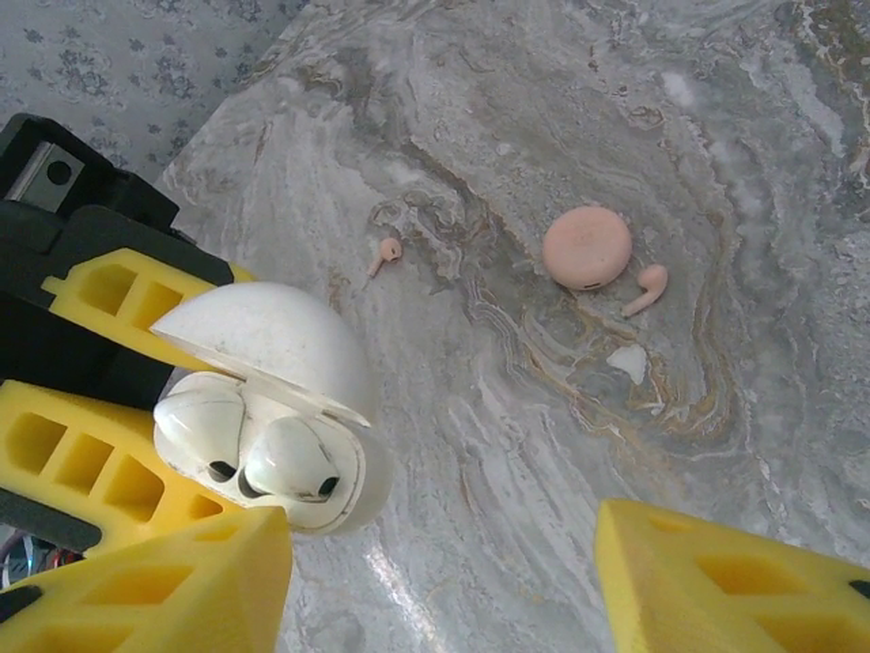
<question>From the camera's view, which of right or left makes the statement 'the small pink earbud at (390, 248) lies to the ___ of the pink round disc' true?</question>
<answer>Left.</answer>
<question>Which side edge of the image is the pink round disc close to, left or right?</question>
<answer>Right.</answer>
<question>If the robot was trying to centre the charging case at (288, 357), did its aim overshoot to the right?</question>
<answer>Yes.</answer>
